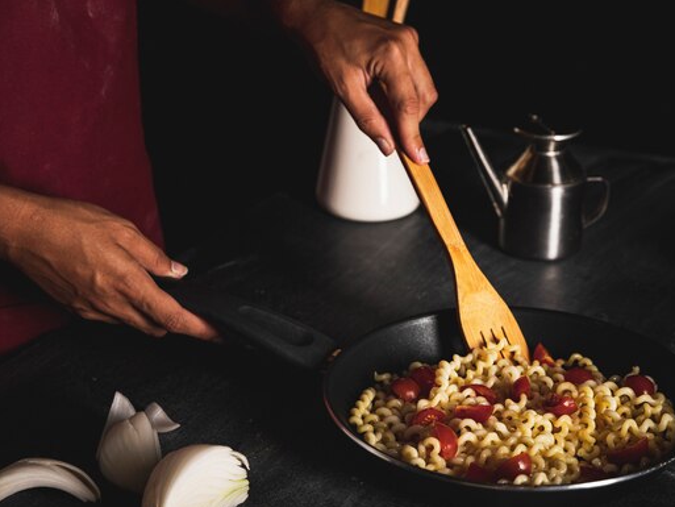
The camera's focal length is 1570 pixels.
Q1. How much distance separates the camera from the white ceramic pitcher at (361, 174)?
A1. 137.3 centimetres.

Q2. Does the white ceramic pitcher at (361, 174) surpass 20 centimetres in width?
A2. No.

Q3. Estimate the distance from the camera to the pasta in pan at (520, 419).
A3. 104.1 centimetres.

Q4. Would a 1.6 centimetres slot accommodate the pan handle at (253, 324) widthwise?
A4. No.

